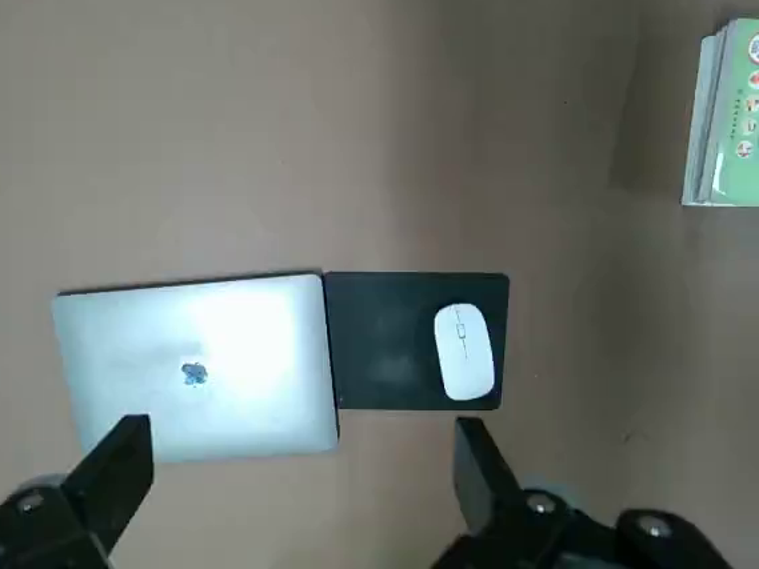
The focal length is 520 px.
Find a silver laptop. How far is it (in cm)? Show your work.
Pixel: (223, 361)
Opposite edges: (69, 383), (328, 361)
Span in the image = sqrt((328 - 69)**2 + (383 - 361)**2) = 260 px
Actual span ~ 30.0 cm
Distance from the camera = focal length * actual span / span in the image = 520 * 30.0 / 260 = 60.0 cm
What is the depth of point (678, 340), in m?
0.58
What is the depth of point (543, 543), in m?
0.08
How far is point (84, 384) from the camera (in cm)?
59.0
